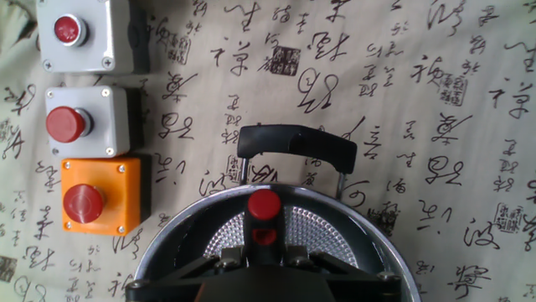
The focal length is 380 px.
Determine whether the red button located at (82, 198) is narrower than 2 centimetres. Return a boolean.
False
